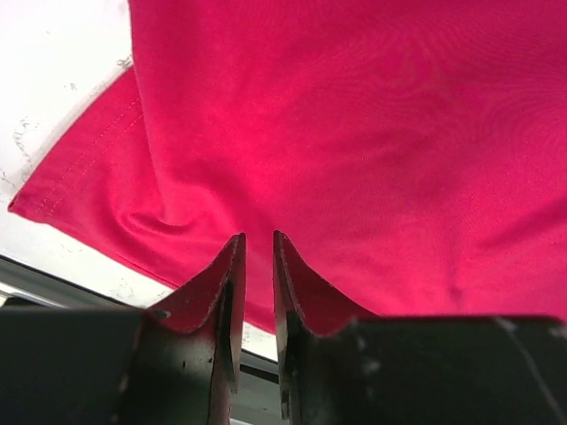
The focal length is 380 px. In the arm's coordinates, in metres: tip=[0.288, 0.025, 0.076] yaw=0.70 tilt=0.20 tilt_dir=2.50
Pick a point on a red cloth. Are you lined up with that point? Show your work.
Red cloth: pixel (369, 109)
Spot straight below the gripper: (264, 150)
Error right in the image ~ 0.050 m
Error up in the image ~ 0.025 m
Image right, in the arm's axes = (cos(yaw), sin(yaw)) = (cos(0.70), sin(0.70)) = (0.765, 0.644)
Image up, in the arm's axes = (-sin(yaw), cos(yaw)) = (-0.644, 0.765)
Move = error right * image right + error up * image up = 0.050 * (0.765, 0.644) + 0.025 * (-0.644, 0.765) = (0.022, 0.051) m
New position = tip + move = (0.288, 0.025) + (0.022, 0.051) = (0.310, 0.076) m
Distance to move = sqrt(0.022**2 + 0.051**2) = 0.056 m
Lined up (within 0.02 m)? 0.056 >= 0.02, so no
